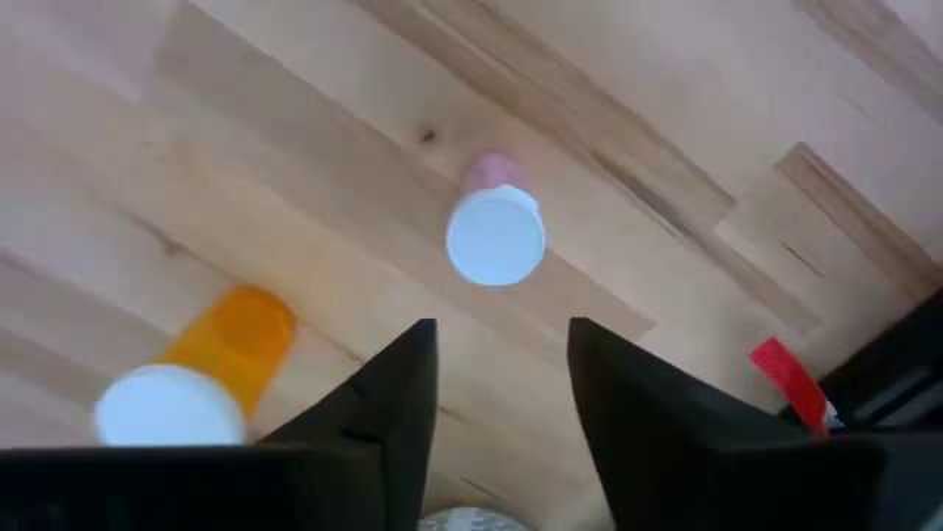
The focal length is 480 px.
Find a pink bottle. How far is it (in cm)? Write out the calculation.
Position in the image: (495, 224)
Endpoints: (448, 219), (541, 219)
Span in the image = 541 - 448 = 93 px
True span ≈ 2.4 cm
Depth = focal length * true span / span in the image = 480 * 2.4 / 93 = 12.4 cm
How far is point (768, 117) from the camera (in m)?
0.17
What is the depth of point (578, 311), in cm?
20.7
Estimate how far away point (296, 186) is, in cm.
19.4
